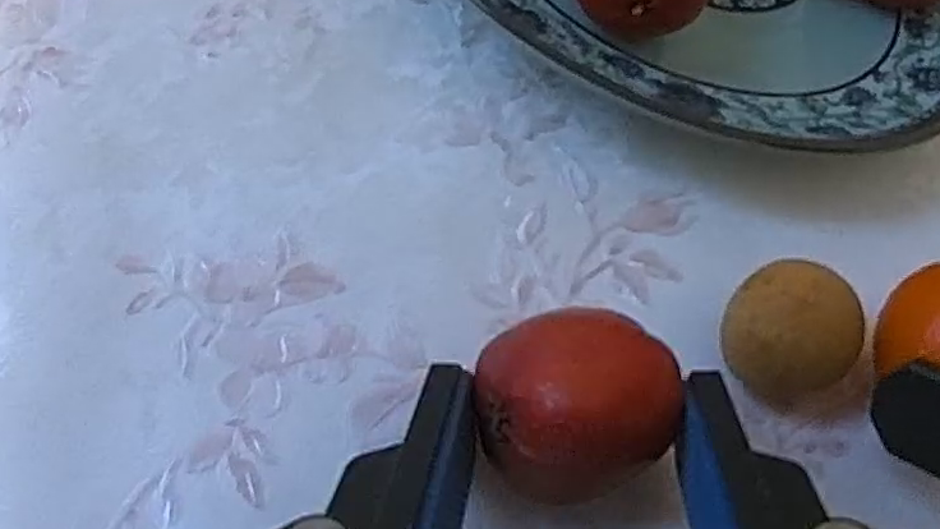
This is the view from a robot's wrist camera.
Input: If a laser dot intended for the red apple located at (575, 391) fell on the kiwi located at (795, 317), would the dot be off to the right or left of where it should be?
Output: Right.
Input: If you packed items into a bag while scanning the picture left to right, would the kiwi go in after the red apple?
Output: Yes.
